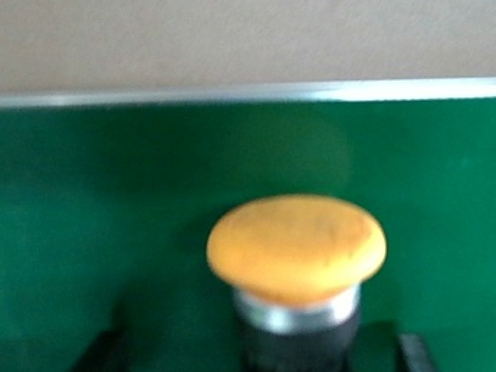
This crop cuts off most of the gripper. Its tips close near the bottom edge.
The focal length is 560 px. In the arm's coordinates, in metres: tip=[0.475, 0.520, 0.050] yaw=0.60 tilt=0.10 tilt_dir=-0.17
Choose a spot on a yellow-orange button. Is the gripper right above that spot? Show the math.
Yellow-orange button: pixel (288, 249)
Spot straight below the gripper: (266, 356)
Offset right in the image ≈ 0.005 m
Offset up in the image ≈ 0.045 m
Image right, in the arm's axes = (cos(yaw), sin(yaw)) = (cos(0.60), sin(0.60)) = (0.825, 0.565)
Image up, in the arm's axes = (-sin(yaw), cos(yaw)) = (-0.565, 0.825)
Move = offset right · image right + offset up · image up = 0.005 · (0.825, 0.565) + 0.045 · (-0.565, 0.825) = (-0.021, 0.040) m
Goal = tip + move = (0.475, 0.520) + (-0.021, 0.040) = (0.454, 0.560) m
Distance to move = √((-0.021)² + 0.040²) = 0.045 m
Lined up (within 0.02 m)? 0.045 ≥ 0.02, so no
